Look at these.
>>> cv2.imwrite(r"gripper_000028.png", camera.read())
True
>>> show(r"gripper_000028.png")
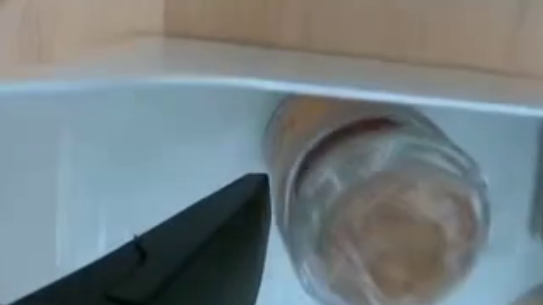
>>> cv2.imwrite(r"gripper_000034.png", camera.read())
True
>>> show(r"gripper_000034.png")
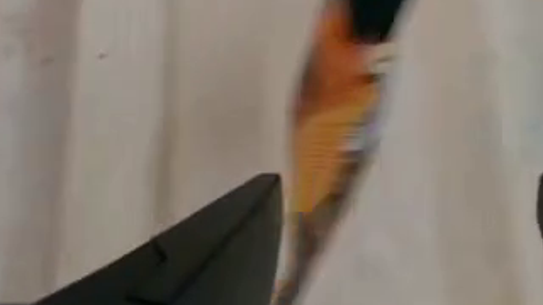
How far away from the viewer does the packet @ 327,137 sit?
around 13.5cm
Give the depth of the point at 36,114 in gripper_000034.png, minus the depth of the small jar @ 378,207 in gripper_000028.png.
18.2cm
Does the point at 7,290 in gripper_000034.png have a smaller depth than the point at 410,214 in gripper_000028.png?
nope
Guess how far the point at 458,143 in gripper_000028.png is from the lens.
around 15.3cm
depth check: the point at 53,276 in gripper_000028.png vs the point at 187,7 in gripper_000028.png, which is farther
the point at 53,276 in gripper_000028.png
